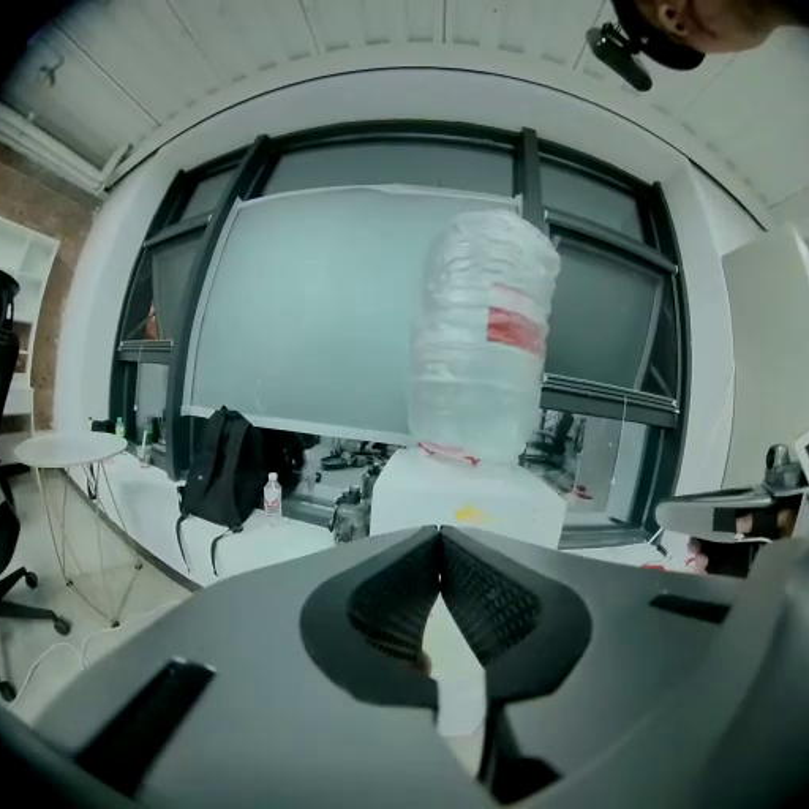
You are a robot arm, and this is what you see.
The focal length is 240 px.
What's the camera depth reading for the red label at column 514, row 329? (Unit: centimeters) Round it. Answer: I'd estimate 35 cm.
I'd like to know the width of the bottle at column 479, row 338. (Unit: centimeters) Round it. Answer: Roughly 22 cm.
